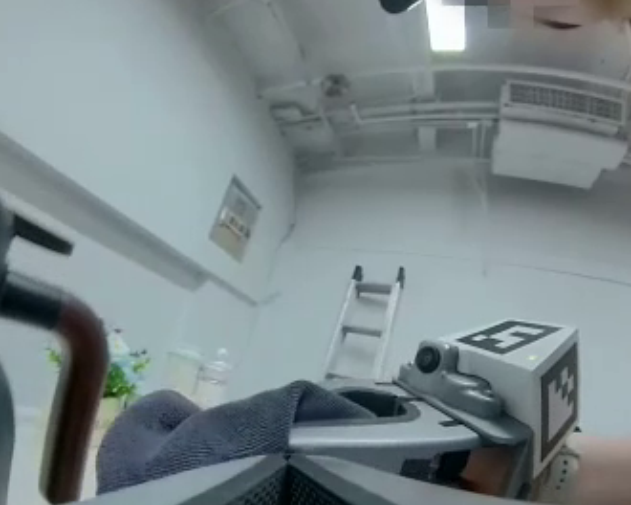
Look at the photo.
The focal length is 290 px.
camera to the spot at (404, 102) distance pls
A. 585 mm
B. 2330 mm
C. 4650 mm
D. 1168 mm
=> B.
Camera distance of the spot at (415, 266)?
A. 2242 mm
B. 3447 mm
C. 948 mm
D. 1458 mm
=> A.
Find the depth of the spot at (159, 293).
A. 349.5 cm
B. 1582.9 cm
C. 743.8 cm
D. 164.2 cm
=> D.
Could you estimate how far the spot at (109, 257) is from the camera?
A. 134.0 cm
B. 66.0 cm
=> A.
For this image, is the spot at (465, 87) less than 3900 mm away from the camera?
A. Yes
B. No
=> A.
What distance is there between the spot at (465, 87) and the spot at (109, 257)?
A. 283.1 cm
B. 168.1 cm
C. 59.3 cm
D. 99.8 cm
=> A.
